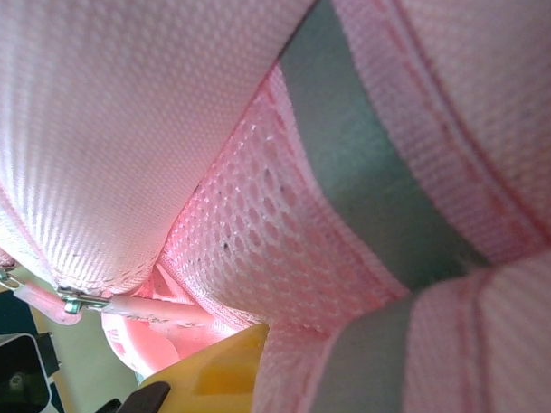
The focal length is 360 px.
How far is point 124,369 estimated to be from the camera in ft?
2.042

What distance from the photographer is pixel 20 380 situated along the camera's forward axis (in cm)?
18.0

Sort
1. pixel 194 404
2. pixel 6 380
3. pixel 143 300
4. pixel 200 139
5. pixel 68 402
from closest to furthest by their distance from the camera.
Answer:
pixel 194 404 → pixel 200 139 → pixel 143 300 → pixel 6 380 → pixel 68 402

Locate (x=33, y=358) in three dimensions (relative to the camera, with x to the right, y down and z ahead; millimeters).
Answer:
(-129, 81, 188)

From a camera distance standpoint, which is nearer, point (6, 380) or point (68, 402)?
point (6, 380)

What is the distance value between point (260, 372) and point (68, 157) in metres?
0.057

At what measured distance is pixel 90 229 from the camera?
89 mm

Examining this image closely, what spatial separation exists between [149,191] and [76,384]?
2.154ft

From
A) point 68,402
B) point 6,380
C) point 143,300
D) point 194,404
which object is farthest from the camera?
point 68,402

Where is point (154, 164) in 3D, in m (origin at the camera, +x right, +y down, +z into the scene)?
(-0.028, -0.010, 0.082)

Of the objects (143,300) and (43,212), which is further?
(143,300)

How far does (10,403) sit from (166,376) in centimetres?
16.7

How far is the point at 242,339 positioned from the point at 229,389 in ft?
0.036

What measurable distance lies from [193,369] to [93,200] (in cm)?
4.5

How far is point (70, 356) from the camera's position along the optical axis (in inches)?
23.14

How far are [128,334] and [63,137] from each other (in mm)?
96

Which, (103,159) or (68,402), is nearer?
(103,159)

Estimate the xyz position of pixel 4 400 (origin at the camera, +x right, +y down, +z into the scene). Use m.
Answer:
(-0.131, 0.094, 0.171)

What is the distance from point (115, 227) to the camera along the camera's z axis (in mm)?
92

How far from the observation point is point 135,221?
0.307 feet

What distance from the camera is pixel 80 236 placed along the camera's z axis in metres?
0.090

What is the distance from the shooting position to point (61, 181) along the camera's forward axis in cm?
7.7

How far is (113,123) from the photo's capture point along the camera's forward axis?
0.071m
